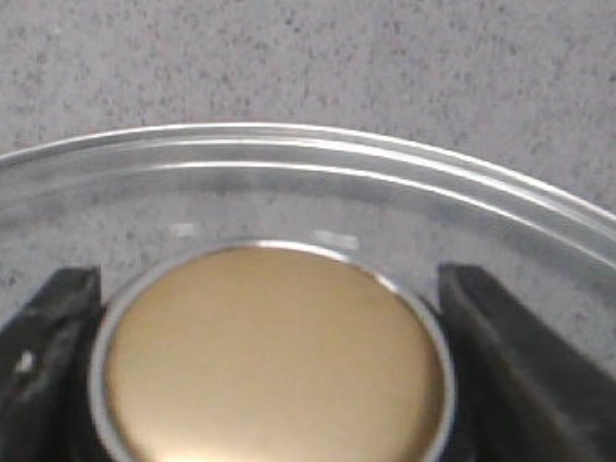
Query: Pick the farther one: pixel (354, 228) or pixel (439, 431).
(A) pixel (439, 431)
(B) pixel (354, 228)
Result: (B)
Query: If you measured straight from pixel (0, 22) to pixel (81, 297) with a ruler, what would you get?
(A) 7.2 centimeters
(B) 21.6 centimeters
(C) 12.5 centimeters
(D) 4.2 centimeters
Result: (B)
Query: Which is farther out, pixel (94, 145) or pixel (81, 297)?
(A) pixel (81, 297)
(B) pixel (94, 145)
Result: (B)
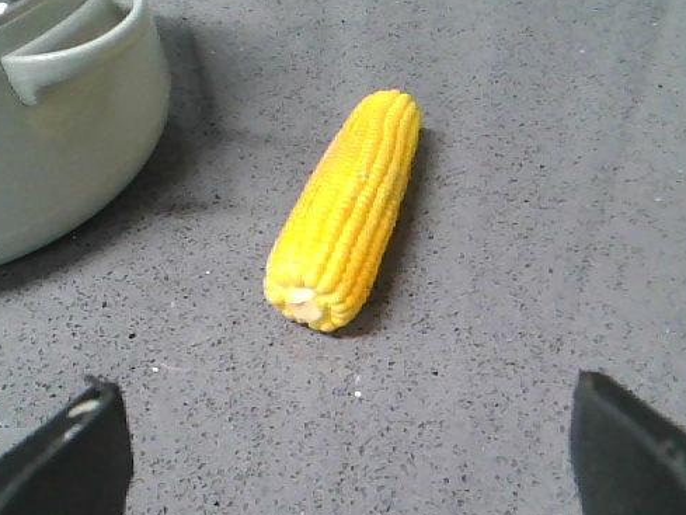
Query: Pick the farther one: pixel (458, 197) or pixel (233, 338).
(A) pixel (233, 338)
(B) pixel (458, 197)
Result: (B)
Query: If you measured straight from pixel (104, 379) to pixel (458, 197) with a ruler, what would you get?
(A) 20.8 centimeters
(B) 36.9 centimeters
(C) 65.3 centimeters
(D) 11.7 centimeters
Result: (A)
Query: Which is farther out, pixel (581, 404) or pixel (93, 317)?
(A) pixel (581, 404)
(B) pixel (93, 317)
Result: (B)
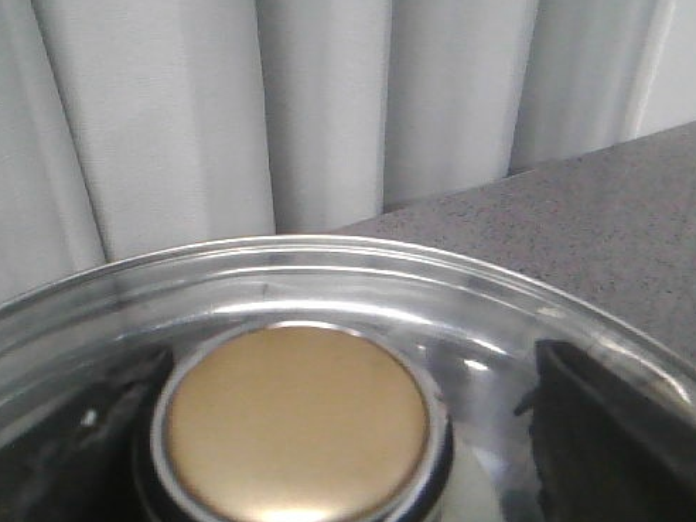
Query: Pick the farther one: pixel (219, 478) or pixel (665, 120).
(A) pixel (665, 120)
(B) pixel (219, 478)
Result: (A)
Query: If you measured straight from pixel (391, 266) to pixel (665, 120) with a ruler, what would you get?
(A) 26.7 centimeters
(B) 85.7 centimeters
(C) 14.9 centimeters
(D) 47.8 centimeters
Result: (D)
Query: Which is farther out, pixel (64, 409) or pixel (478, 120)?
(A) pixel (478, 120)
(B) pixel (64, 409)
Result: (A)
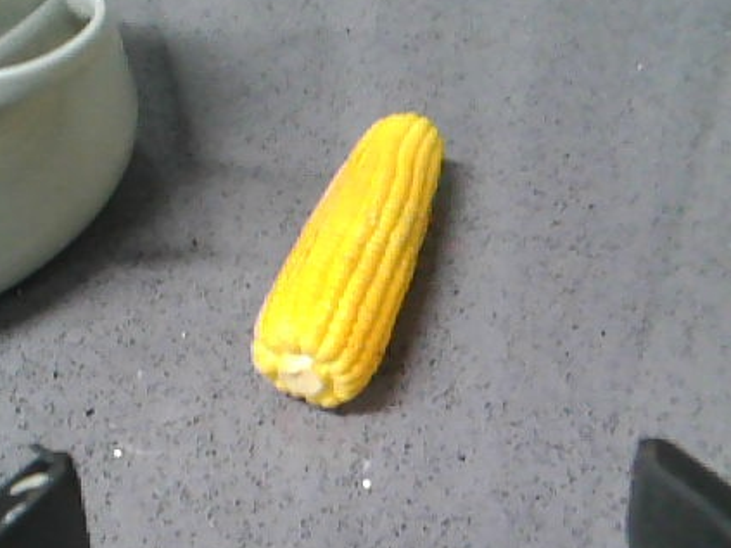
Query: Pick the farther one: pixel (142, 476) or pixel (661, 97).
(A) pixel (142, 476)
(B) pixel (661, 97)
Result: (B)
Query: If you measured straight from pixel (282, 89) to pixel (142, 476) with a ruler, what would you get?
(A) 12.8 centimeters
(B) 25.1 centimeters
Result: (B)
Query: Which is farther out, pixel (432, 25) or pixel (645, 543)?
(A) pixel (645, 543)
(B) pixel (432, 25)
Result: (B)
